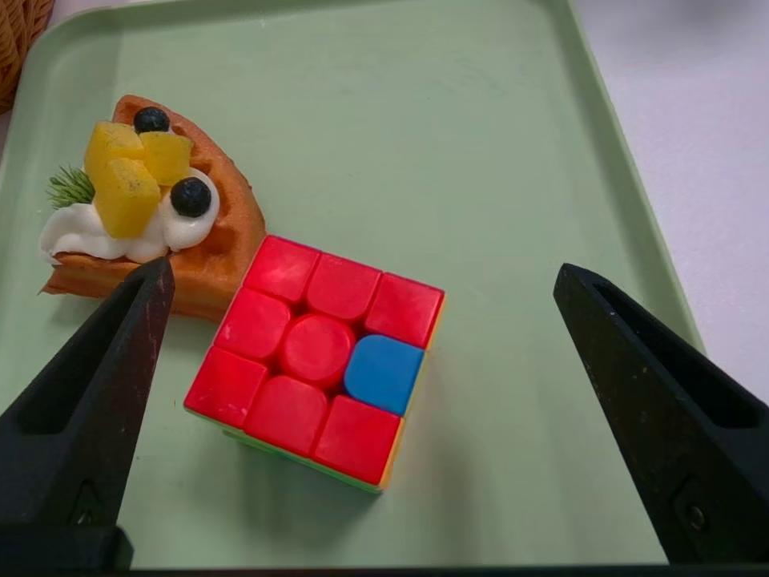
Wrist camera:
Question: How wide do my fingers need to spread to hold the puzzle cube at (317, 361)?
1: 8.5 cm
2: 3.6 cm
3: 13.0 cm
4: 5.6 cm
Answer: 4

Question: I'd like the distance from the camera to the toy pastry at (153, 209).
1: 17.0 cm
2: 8.9 cm
Answer: 1

Question: what is distance of the puzzle cube at (317, 361) to the camera
1: 21.1 cm
2: 13.8 cm
3: 9.1 cm
Answer: 2

